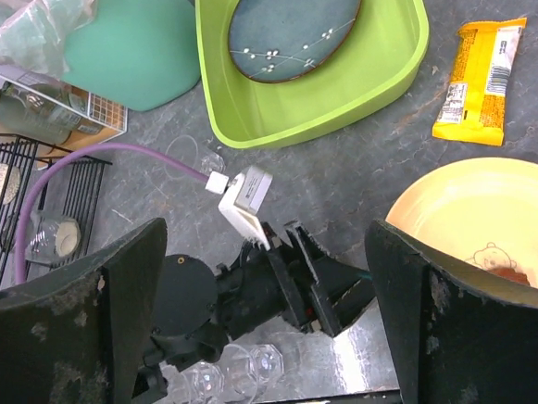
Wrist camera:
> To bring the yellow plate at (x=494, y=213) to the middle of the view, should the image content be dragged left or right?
left
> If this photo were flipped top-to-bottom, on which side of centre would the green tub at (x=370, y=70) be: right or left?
right
